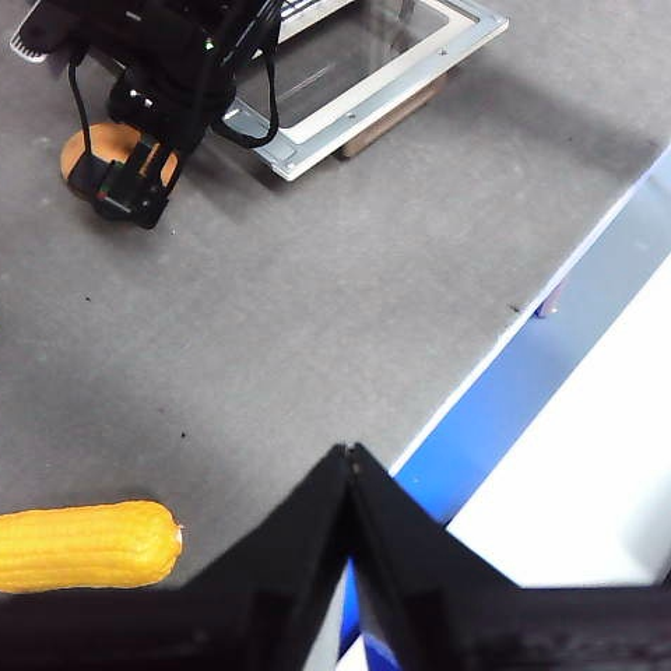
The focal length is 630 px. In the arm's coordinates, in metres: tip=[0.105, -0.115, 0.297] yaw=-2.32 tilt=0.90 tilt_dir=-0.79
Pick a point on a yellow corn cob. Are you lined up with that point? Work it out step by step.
Yellow corn cob: at (120, 544)
Spot straight below the gripper: (326, 647)
Gap right in the picture ≈ -0.115 m
Gap up in the picture ≈ 0.047 m
Picture right, in the arm's axes = (cos(yaw), sin(yaw)) = (cos(-2.32), sin(-2.32)) = (-0.681, -0.732)
Picture up, in the arm's axes = (-sin(yaw), cos(yaw)) = (0.732, -0.681)
Move = gap right × picture right + gap up × picture up = -0.115 × (-0.681, -0.732) + 0.047 × (0.732, -0.681) = (0.113, 0.052) m
Target = tip + move = (0.105, -0.115) + (0.113, 0.052) = (0.218, -0.063) m
Distance to move = √(0.113² + 0.052²) = 0.124 m
Lined up (within 0.02 m)? 0.124 ≥ 0.02, so no
